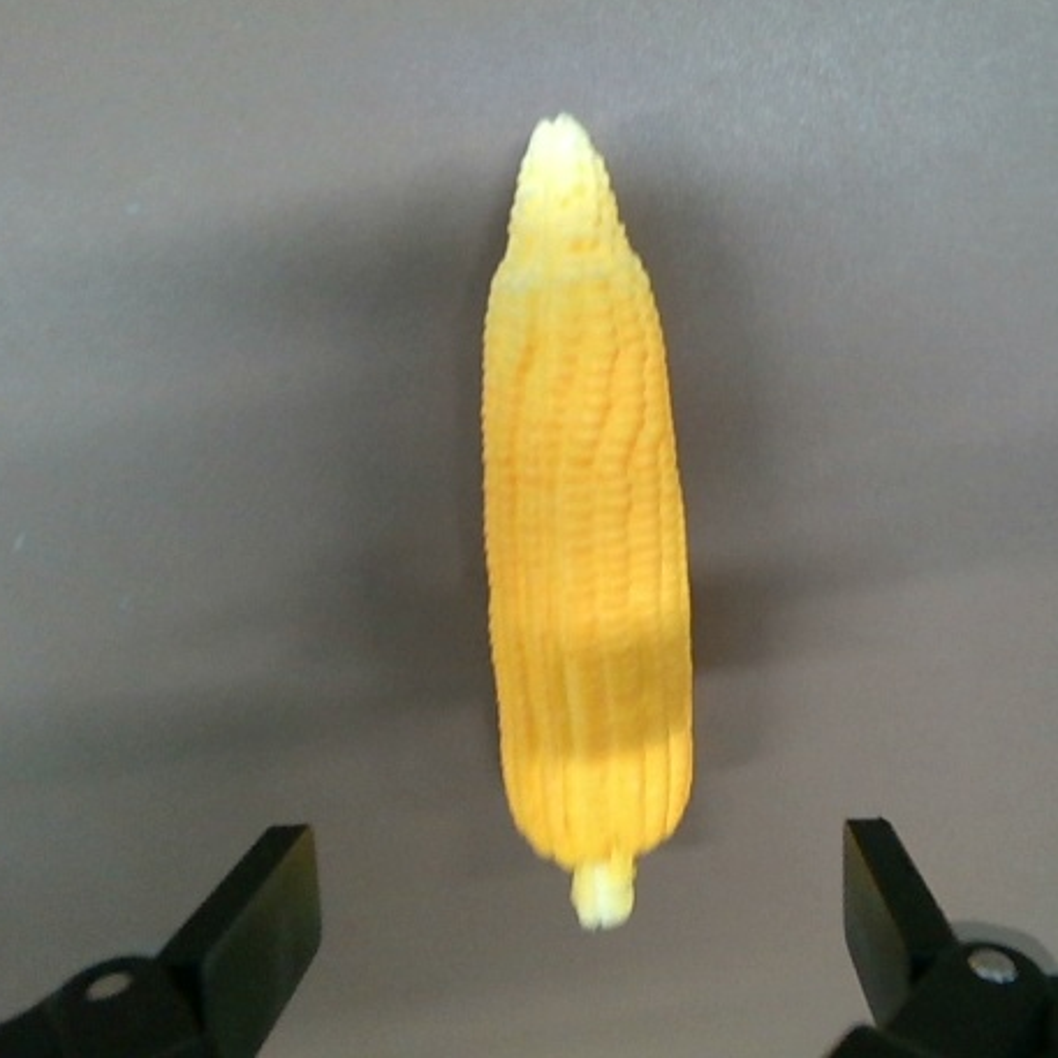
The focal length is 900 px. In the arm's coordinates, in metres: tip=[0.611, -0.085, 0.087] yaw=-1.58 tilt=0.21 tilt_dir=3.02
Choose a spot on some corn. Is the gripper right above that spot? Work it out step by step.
Corn: at (582, 501)
Where the gripper would land: (600, 677)
Gap right in the image ≈ -0.003 m
Gap up in the image ≈ 0.044 m
Image right, in the arm's axes = (cos(yaw), sin(yaw)) = (cos(-1.58), sin(-1.58)) = (-0.009, -1.000)
Image up, in the arm's axes = (-sin(yaw), cos(yaw)) = (1.000, -0.009)
Move = gap right × image right + gap up × image up = -0.003 × (-0.009, -1.000) + 0.044 × (1.000, -0.009) = (0.044, 0.003) m
Target = tip + move = (0.611, -0.085) + (0.044, 0.003) = (0.655, -0.082) m
Distance to move = √(0.044² + 0.003²) = 0.044 m
Lined up (within 0.02 m)? 0.044 ≥ 0.02, so no
